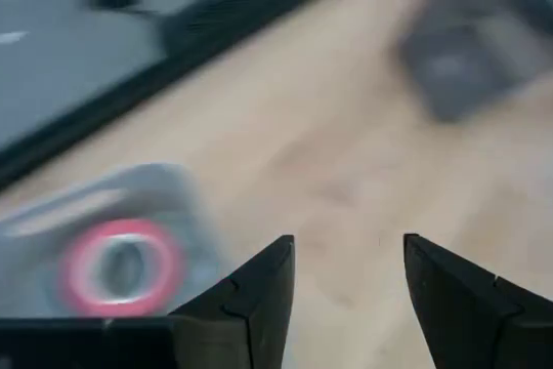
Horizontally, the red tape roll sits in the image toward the left.
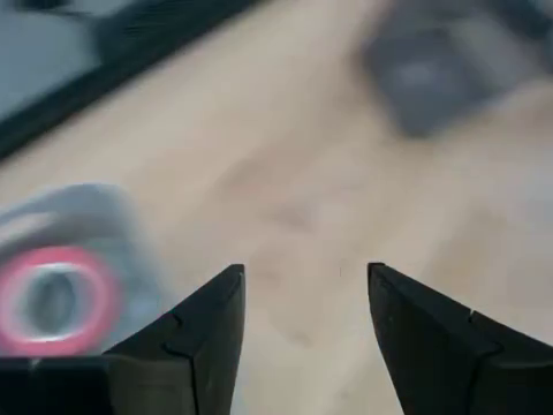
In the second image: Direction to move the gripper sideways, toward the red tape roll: left.
